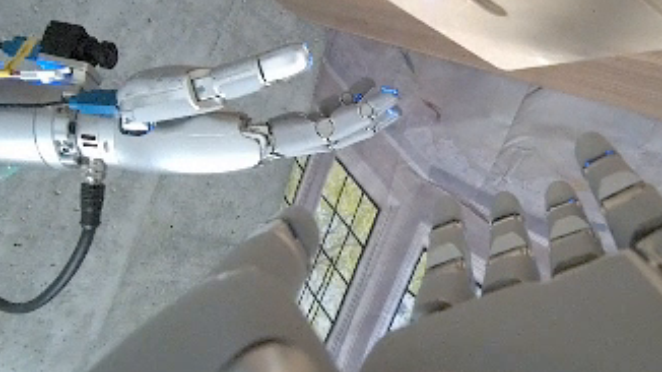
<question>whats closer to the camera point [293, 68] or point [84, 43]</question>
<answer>Point [293, 68] is nearer the lens.</answer>
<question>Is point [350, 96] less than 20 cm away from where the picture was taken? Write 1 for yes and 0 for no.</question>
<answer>0</answer>
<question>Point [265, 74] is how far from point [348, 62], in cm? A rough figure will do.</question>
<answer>It's about 70 cm.</answer>
